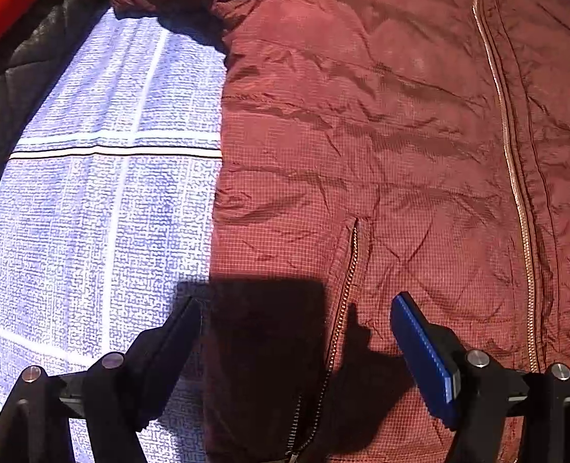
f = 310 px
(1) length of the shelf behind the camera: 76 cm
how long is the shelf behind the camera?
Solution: 76 cm
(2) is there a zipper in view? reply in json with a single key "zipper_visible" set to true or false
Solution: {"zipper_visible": true}
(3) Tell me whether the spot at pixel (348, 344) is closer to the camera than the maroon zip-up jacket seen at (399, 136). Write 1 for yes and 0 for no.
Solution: 1
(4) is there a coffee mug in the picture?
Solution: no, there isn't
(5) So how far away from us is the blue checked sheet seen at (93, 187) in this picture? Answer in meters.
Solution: 0.194 m
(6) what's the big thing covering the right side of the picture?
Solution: a maroon jacket
